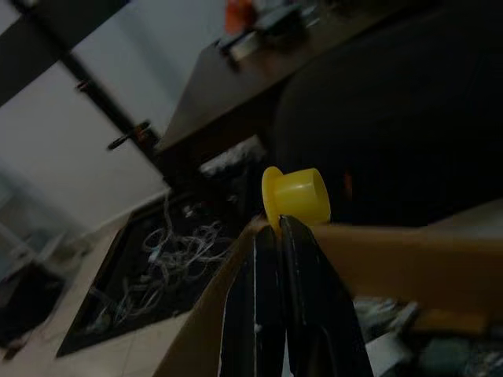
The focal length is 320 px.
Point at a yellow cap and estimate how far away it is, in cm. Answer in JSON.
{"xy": [295, 193], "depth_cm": 12.0}
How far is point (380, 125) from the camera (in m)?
0.408
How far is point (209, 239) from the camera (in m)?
1.514
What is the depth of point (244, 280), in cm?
7.8
